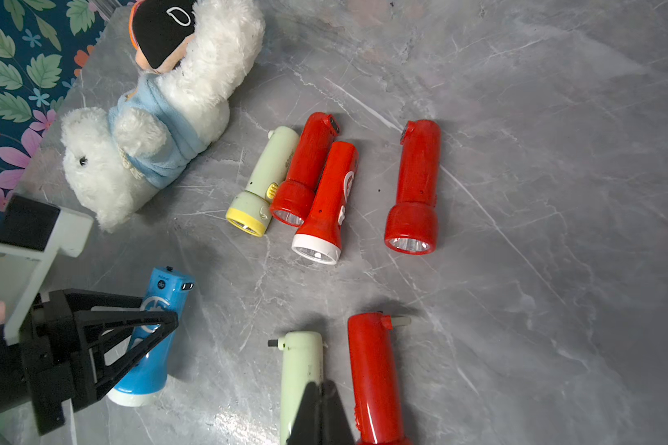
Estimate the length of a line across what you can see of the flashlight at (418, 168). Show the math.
Physical size ~ 12.1 cm
Edges: (408, 253), (425, 120)
Size in the image = sqrt((425 - 408)**2 + (253 - 120)**2) = 134 px
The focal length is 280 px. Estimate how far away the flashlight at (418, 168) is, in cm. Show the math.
Depth = focal length * physical size / size in the image = 280 * 12.1 / 134 = 25.3 cm
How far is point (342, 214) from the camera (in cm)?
27.7
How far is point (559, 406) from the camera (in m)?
0.202
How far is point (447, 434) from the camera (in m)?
0.217
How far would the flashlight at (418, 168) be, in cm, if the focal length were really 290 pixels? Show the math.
Depth = focal length * physical size / size in the image = 290 * 12.1 / 134 = 26.2 cm
